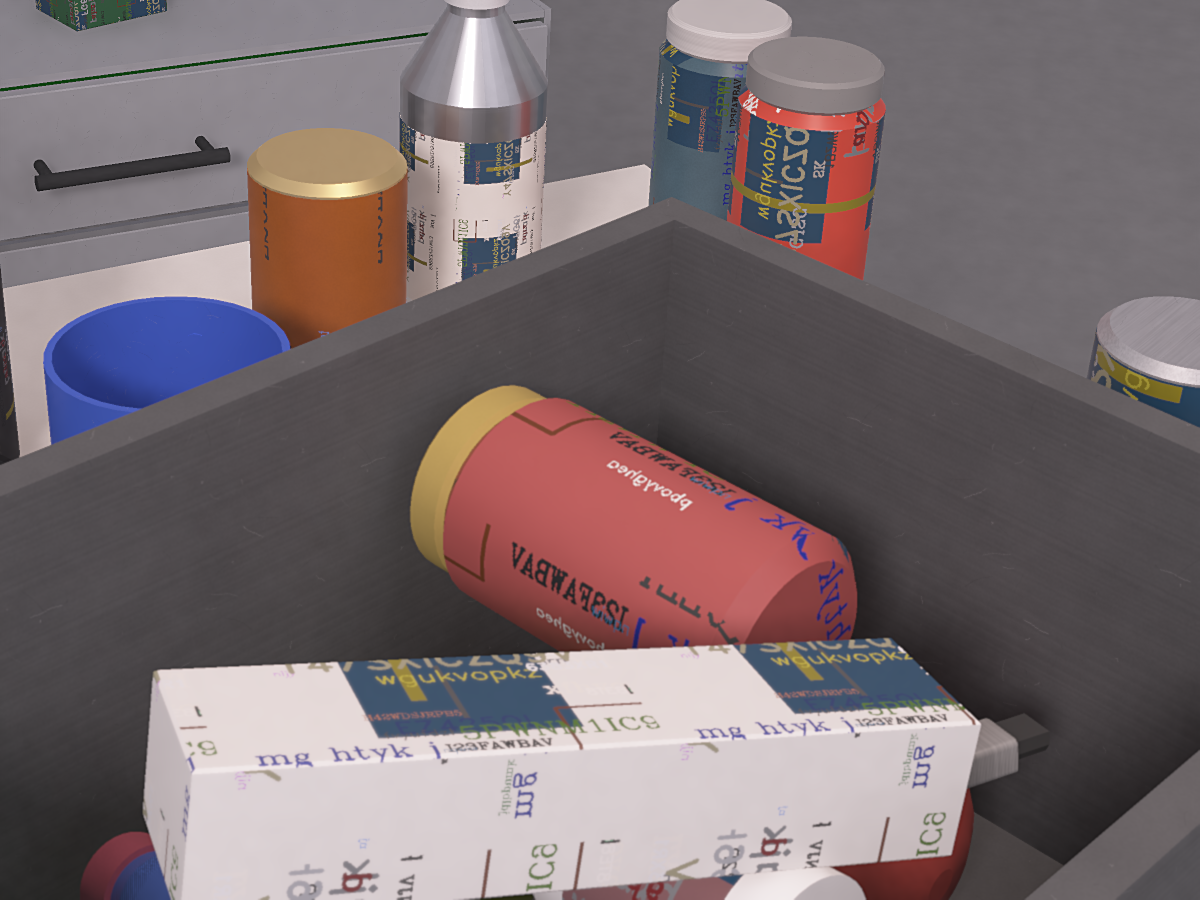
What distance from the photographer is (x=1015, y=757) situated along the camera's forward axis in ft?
1.996

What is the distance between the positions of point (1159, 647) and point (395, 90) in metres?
1.026

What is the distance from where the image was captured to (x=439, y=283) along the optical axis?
98.0cm

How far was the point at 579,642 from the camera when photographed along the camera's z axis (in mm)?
616

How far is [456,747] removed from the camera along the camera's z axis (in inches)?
18.04

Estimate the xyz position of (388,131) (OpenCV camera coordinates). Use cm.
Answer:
(-15.8, -23.8, 157.2)

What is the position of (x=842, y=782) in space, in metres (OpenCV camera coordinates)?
(0.057, 0.079, 0.498)

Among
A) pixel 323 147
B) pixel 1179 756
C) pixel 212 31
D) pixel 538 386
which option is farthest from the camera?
pixel 212 31

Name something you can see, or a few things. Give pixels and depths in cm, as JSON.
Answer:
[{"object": "box", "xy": [549, 770], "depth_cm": 46.6}]

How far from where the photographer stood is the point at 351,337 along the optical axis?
0.638 meters

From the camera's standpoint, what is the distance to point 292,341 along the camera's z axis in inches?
34.69

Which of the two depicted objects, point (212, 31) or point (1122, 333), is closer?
point (1122, 333)

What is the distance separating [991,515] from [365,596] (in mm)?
203

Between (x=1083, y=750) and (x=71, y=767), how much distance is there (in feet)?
1.037

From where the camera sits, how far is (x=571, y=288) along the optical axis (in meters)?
0.695

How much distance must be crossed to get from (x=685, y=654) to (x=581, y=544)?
0.097 metres

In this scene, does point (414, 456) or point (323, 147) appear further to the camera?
point (323, 147)

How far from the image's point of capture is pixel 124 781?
2.073 ft
